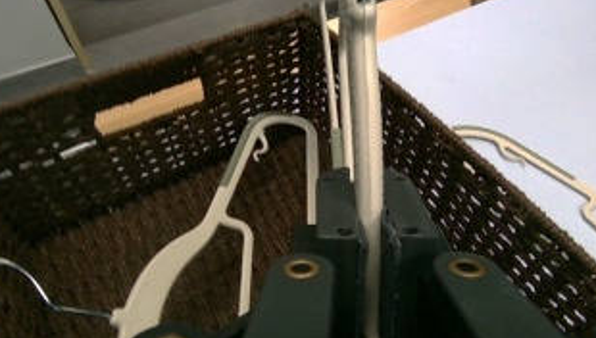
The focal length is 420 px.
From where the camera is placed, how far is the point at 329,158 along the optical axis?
0.376 m

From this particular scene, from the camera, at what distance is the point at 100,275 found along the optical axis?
0.308 meters

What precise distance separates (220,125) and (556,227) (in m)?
0.257

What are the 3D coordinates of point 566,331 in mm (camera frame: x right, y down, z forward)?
(145, 88, 215)

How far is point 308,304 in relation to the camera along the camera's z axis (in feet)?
0.205

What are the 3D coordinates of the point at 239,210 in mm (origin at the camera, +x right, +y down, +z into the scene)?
(-47, 34, 343)

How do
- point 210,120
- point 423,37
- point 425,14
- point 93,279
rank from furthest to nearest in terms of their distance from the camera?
point 425,14 → point 423,37 → point 210,120 → point 93,279

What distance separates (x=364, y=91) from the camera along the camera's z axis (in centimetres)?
8.0

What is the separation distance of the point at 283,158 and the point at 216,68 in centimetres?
10.2

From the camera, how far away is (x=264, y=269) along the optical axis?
30.9 cm

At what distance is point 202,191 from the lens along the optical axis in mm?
355

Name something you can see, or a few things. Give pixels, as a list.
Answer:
- cream plastic hanger (364, 93)

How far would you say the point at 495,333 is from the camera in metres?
0.054

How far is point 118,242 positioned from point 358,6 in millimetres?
302

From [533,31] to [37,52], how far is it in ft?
4.341

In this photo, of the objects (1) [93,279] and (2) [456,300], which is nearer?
(2) [456,300]

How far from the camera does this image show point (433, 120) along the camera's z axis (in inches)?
9.62

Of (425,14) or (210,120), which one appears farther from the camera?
(425,14)
